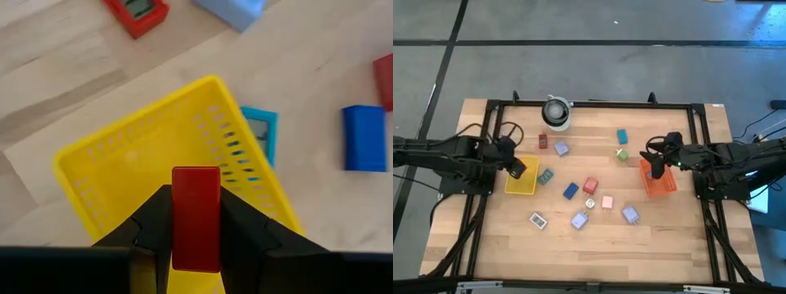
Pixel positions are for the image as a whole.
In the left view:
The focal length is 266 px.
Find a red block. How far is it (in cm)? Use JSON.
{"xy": [195, 214], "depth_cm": 8.6}
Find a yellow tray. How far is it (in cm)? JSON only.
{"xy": [146, 155], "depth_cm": 21.4}
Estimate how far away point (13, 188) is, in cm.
19.0
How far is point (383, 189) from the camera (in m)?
0.269
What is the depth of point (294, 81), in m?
0.254
